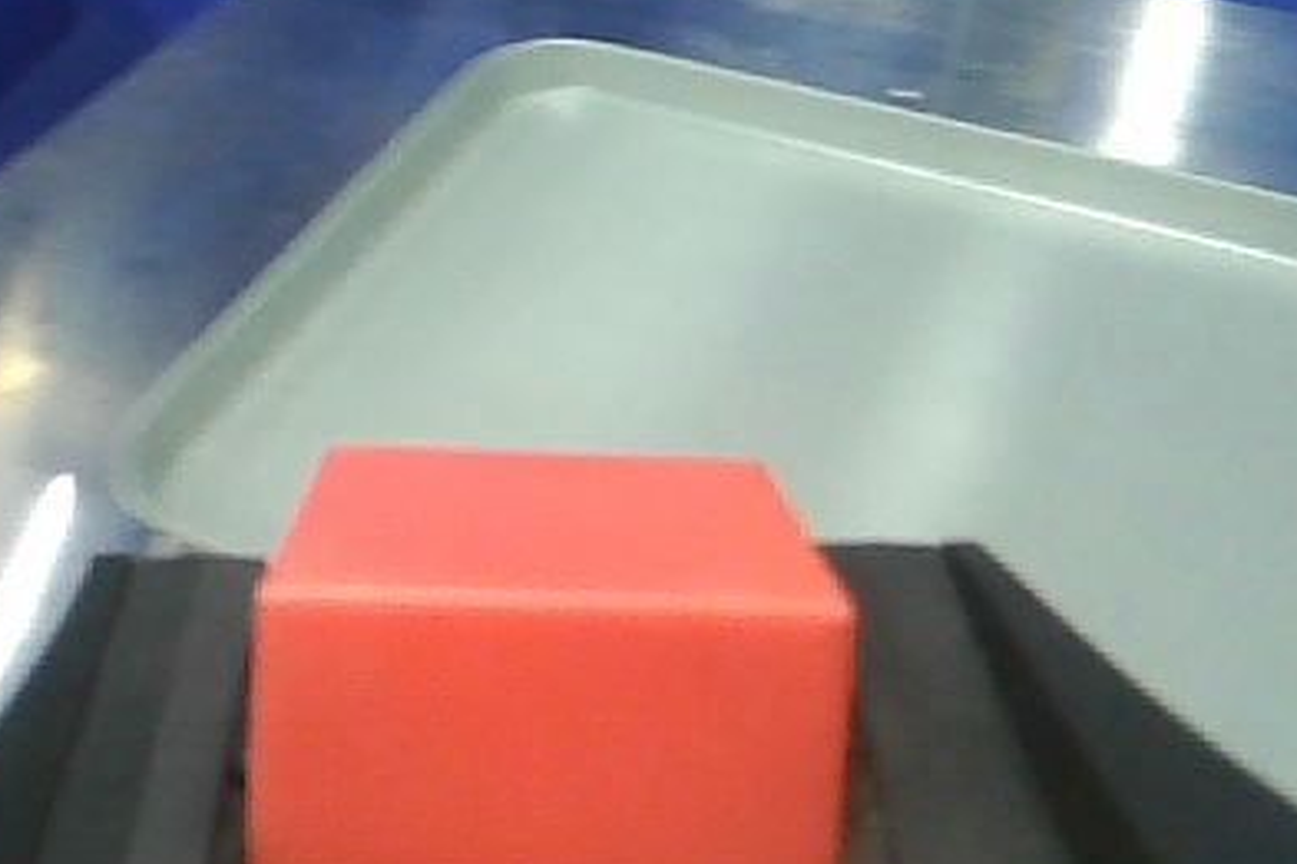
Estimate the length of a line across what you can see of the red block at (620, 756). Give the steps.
Real span: about 3.0 cm
Edges: (246, 756), (851, 756)
Apparent span = 851 - 246 = 605 px
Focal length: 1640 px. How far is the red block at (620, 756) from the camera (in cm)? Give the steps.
Distance from the camera = focal length * real span / apparent span = 1640 * 3.0 / 605 = 8.1 cm
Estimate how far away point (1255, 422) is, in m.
0.423
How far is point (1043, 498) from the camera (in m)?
0.400
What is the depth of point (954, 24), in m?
0.563
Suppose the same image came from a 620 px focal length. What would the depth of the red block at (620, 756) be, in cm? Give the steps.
Distance from the camera = focal length * real span / apparent span = 620 * 3.0 / 605 = 3.1 cm
